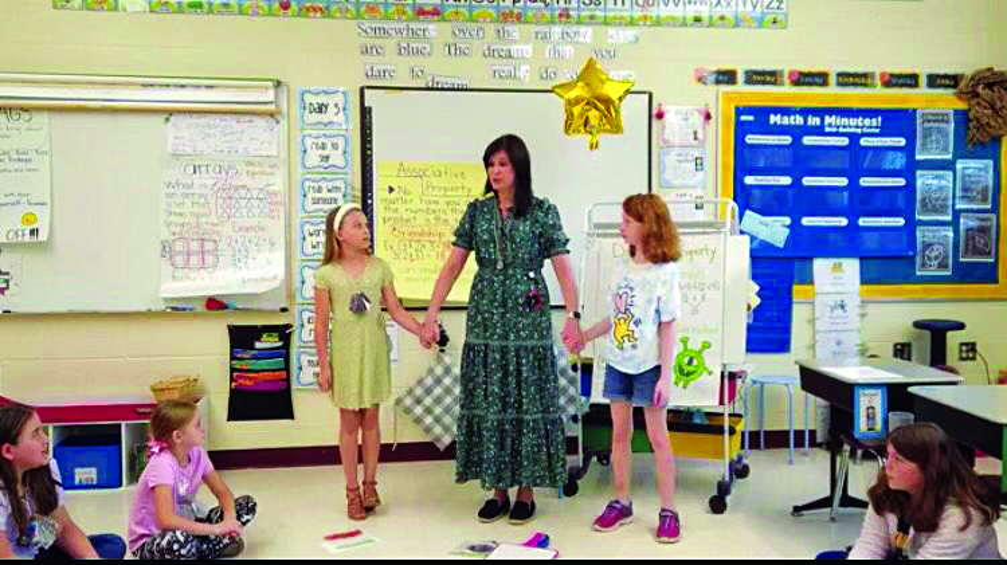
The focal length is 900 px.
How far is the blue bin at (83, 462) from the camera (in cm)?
424.2
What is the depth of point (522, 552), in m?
3.275
